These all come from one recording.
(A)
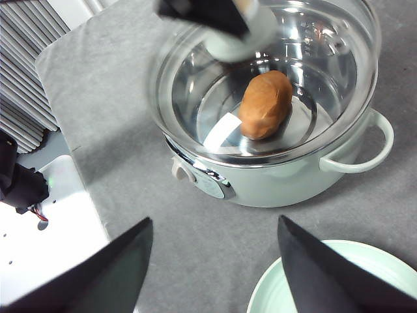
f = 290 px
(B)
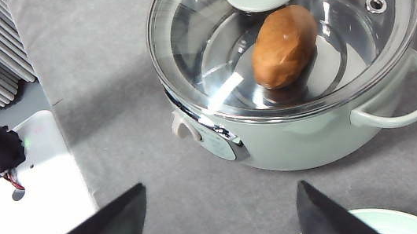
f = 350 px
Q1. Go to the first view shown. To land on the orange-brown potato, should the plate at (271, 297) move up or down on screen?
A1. up

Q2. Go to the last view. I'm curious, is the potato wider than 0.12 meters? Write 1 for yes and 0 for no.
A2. 0

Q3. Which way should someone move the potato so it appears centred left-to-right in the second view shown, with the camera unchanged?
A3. left

